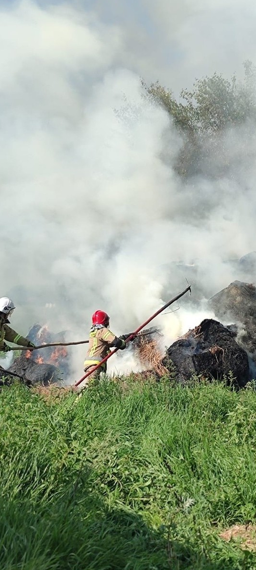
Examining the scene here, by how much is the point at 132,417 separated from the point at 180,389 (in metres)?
1.37

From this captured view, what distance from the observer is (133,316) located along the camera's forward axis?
15684 millimetres

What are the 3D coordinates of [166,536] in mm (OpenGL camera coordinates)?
(243, -1579, -4238)

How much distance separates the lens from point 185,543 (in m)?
4.10

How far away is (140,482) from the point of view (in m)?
4.92

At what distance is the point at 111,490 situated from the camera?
15.8 ft

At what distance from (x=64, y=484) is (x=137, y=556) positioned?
715 millimetres

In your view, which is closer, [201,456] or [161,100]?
[201,456]

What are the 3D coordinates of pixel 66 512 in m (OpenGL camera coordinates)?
(-0.34, -1.26, -3.76)

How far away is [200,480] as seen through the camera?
16.9 ft

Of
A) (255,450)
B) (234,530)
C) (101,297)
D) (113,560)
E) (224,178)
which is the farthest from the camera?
(224,178)

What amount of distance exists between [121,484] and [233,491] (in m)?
0.83

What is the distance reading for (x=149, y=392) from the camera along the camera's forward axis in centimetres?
708

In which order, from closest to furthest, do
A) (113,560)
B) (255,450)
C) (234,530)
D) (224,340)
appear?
1. (113,560)
2. (234,530)
3. (255,450)
4. (224,340)

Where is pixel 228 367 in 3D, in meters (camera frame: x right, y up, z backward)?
(1.61, -1.31, -10.80)

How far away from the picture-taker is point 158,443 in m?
5.58

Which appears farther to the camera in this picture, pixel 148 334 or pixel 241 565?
pixel 148 334

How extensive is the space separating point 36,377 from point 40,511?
871 cm

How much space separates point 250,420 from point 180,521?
1.78 metres

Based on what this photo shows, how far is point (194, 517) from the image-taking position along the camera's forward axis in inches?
182

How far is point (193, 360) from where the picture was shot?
1050cm

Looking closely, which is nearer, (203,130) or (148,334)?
(148,334)

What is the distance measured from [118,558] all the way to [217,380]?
5.24 m
